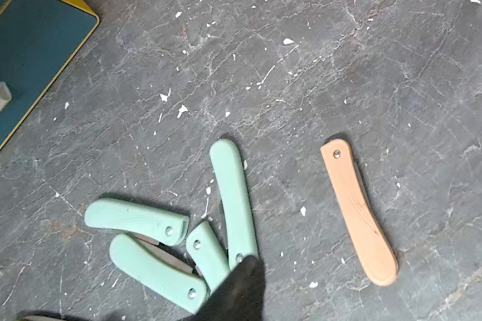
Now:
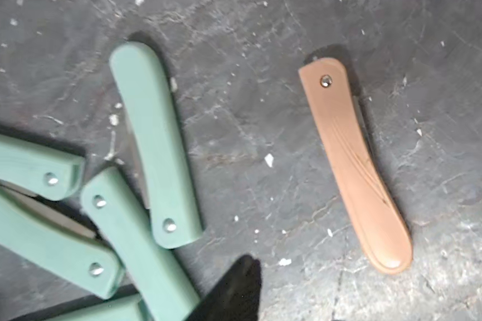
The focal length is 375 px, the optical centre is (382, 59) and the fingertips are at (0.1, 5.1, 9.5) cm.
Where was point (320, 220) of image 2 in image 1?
[336, 251]
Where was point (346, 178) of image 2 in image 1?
[351, 219]
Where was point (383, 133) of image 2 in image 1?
[375, 187]
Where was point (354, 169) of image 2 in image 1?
[356, 212]
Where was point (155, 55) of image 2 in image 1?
[235, 146]
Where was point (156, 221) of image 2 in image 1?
[232, 257]
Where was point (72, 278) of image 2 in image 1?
[177, 301]
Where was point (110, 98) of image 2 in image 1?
[207, 176]
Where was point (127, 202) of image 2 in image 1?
[214, 245]
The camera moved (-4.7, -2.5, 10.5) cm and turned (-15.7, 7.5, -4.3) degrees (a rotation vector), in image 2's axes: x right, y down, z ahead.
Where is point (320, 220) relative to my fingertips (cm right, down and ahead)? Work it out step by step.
In image 1: (336, 251)
Lens distortion: small
Corrected for the turn = (336, 251) rotated by (15.7, -7.5, 4.3) degrees = (282, 132)
Shift in y = 132 - 220 = -88 px
Pixels from centre = 132 - 59 = 73 px
Depth = (focal length * move down - pixels from centre * move ahead) / shift = (375 * (-2.5) - 73 * 10.5) / (-88) = (-937.5 - 766.5) / (-88) = -1704 / (-88) = 19.4 cm
Right of the camera: about -3.2 cm
Down from the camera: about 7.7 cm
From the fingertips = (right, down, depth) - fingertips = (-3.2, 7.7, 19.4) - (0.1, 5.1, 9.5) = (-3.3, 2.6, 9.9) cm
Between the fingers? no
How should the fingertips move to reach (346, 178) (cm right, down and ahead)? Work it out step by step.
In image 1: (351, 219)
Lens distortion: small, but non-square pixels can throw off triangulation
Depth: about 17.4 cm
Right of the camera: about -1.7 cm
Down from the camera: about 5.2 cm
From the fingertips = (right, down, depth) - fingertips = (-1.7, 5.2, 17.4) - (0.1, 5.1, 9.5) = (-1.8, 0.1, 7.9) cm
Between the fingers? no
